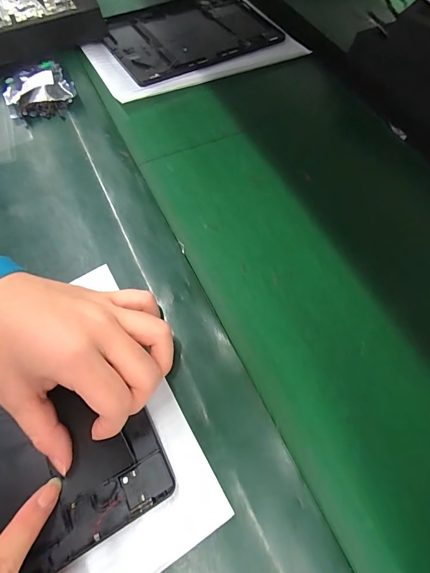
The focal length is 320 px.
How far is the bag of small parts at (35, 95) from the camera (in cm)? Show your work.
Edge pixels: (6, 105), (71, 81)
Physical size ≈ 8.0 cm
Size in pixels = √((71 - 6)² + (105 - 81)²) = 69 px
Distance = focal length × physical size / size in pixels = 320 × 8.0 / 69 = 37.1 cm
